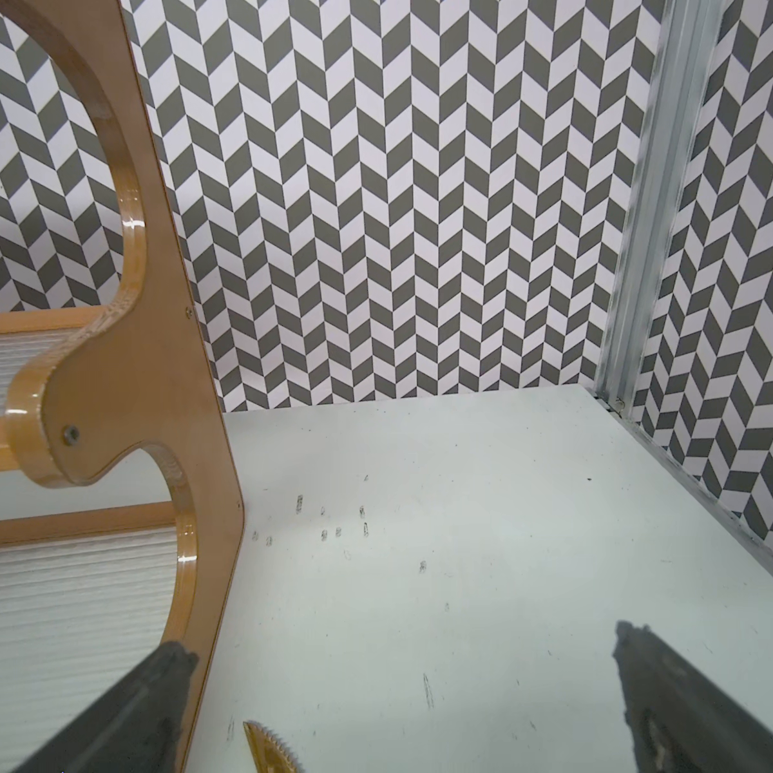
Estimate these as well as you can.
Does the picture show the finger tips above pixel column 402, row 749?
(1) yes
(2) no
(1)
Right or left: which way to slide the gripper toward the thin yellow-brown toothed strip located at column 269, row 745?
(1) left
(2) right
(1)
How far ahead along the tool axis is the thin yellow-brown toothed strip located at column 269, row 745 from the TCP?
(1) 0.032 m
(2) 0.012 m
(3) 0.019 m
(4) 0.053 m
(4)
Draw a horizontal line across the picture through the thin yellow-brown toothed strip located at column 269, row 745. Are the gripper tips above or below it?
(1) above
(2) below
(1)
